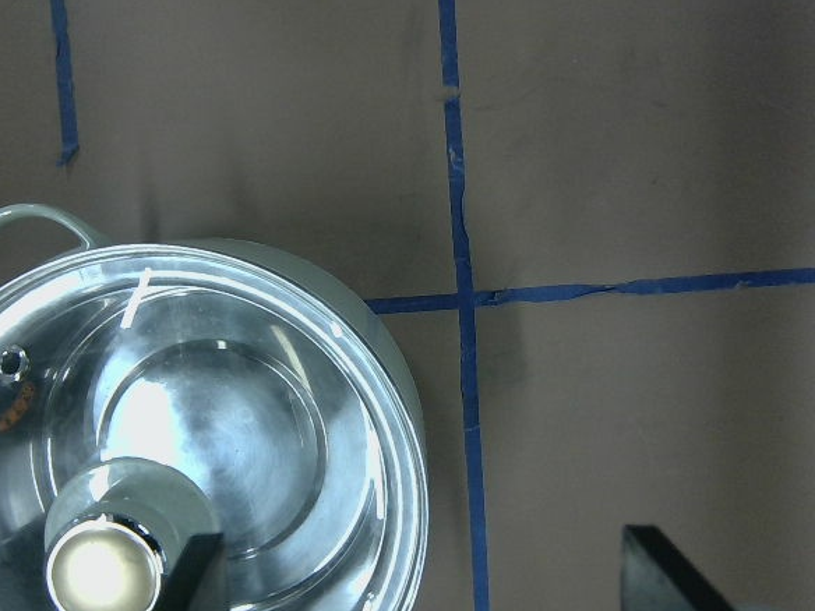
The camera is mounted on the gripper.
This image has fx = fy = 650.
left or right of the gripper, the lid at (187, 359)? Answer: left
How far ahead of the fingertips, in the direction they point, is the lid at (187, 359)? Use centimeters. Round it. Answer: 22
